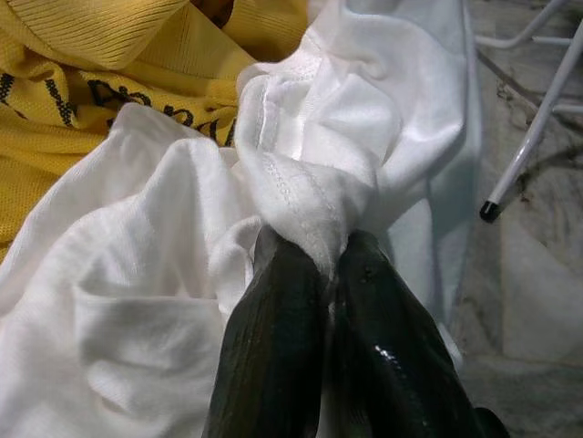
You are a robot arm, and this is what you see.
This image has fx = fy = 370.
Input: From the camera, how far is the surface at (x=541, y=400)?
Output: Estimated at 620 mm.
Input: From the camera, how far is the white garment near (x=310, y=201)?
Output: Estimated at 75 mm.
Input: From the camera, how far is the surface at (x=16, y=149)?
Output: Estimated at 130 mm.
Input: From the camera, how far is the surface at (x=393, y=200)?
Output: Estimated at 106 mm.
Input: From the camera, how far is the surface at (x=380, y=187)?
Output: Estimated at 101 mm.
Input: From the camera, how far is the surface at (x=318, y=76)?
Output: Estimated at 126 mm.
Input: Which one is more in the foreground, the surface at (x=532, y=169) or the surface at (x=341, y=237)?
Output: Going with the surface at (x=341, y=237).
